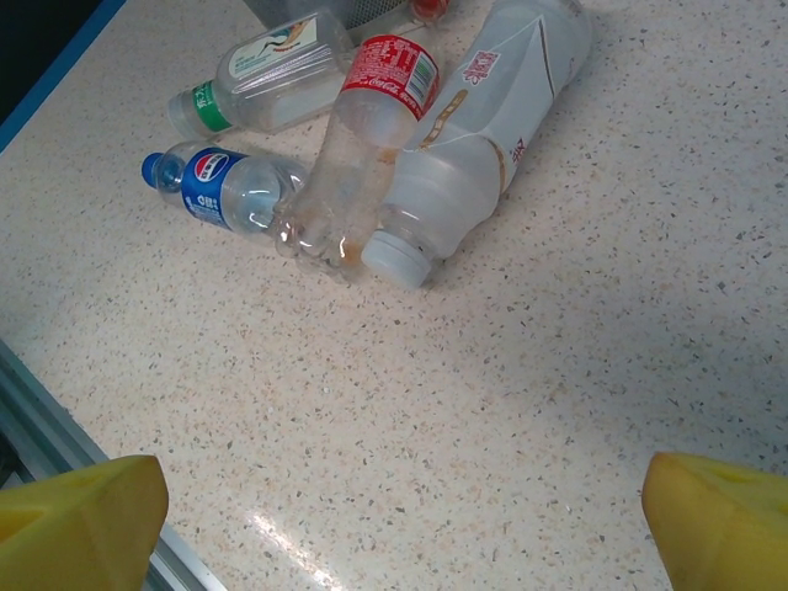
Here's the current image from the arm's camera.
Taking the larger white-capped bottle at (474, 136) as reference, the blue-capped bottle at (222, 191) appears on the left side in the photo.
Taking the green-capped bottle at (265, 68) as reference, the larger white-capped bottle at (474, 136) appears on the right side in the photo.
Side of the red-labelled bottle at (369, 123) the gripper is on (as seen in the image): right
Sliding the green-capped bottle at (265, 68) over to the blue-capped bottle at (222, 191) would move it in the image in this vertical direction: down.
